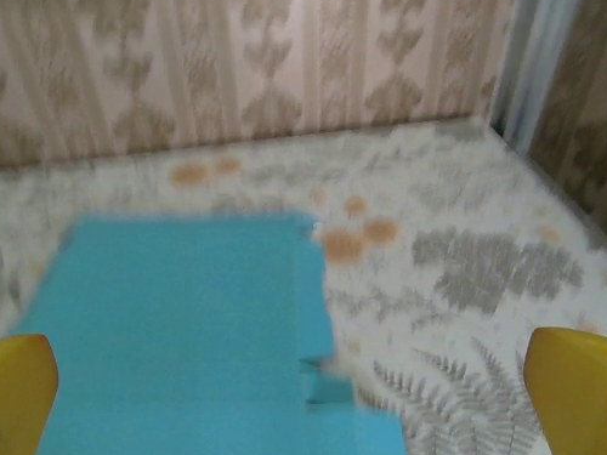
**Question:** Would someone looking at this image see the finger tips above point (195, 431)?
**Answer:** yep

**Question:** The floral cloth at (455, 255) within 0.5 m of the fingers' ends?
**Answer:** yep

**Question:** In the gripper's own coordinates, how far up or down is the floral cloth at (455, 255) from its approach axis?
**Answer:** down: 0.153 m

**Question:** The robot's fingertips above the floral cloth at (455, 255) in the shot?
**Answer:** nope

